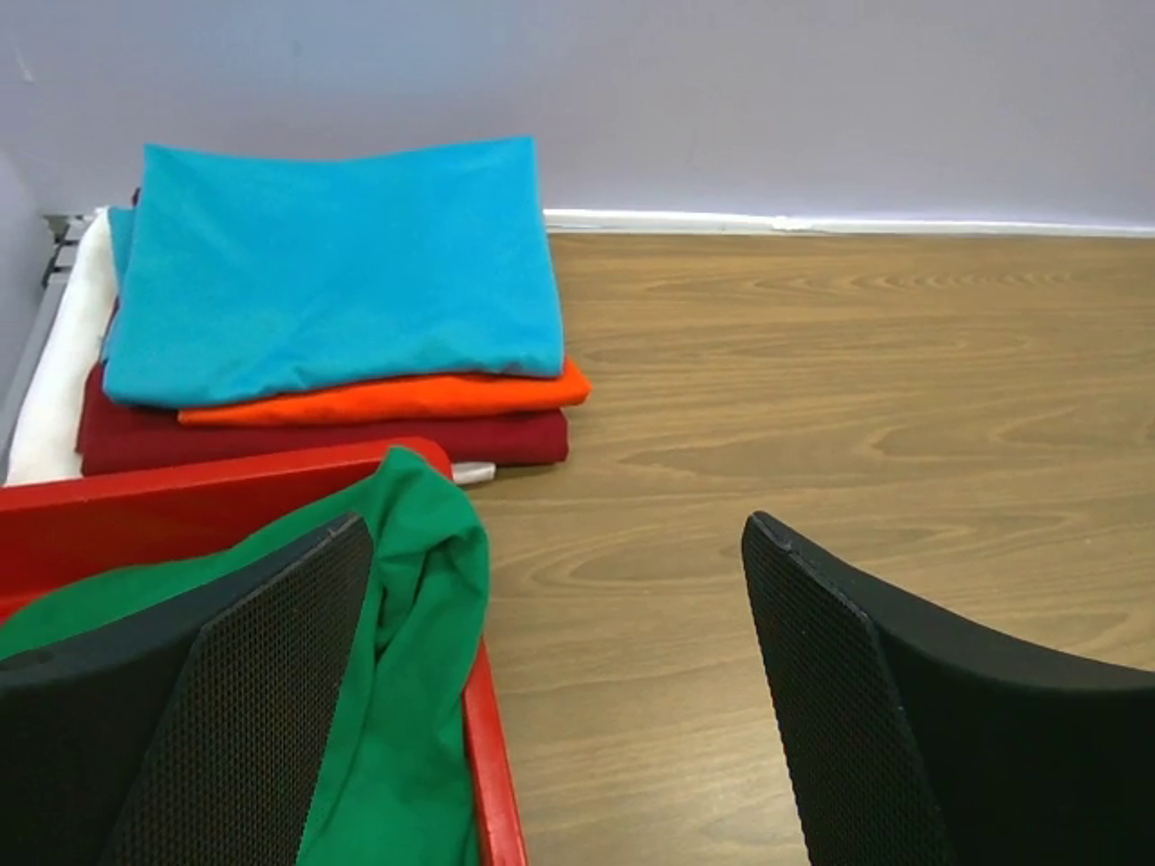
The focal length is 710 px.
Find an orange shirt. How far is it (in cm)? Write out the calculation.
Position in the image: (446, 396)
Opposite edges: (198, 425), (587, 380)
Apparent size = √((587 − 198)² + (425 − 380)²) = 392 px
Actual size ≈ 22.1 cm
Depth = focal length × actual size ÷ apparent size = 710 × 22.1 ÷ 392 = 40.0 cm
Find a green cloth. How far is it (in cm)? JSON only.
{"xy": [394, 783], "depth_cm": 30.3}
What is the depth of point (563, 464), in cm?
46.1
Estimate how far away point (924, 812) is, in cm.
7.3
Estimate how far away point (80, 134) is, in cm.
50.0
